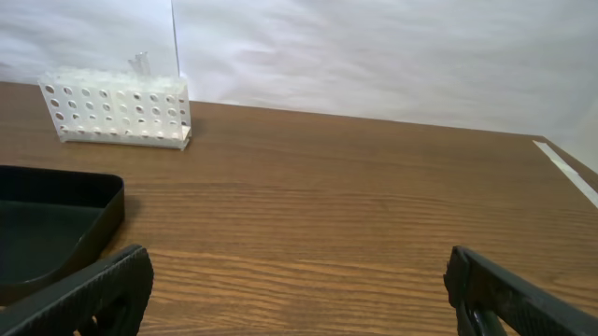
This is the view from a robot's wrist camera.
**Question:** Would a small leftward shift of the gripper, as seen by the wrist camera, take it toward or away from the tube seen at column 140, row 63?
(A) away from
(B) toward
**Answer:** B

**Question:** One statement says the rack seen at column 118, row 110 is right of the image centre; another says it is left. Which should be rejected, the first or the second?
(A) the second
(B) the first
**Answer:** B

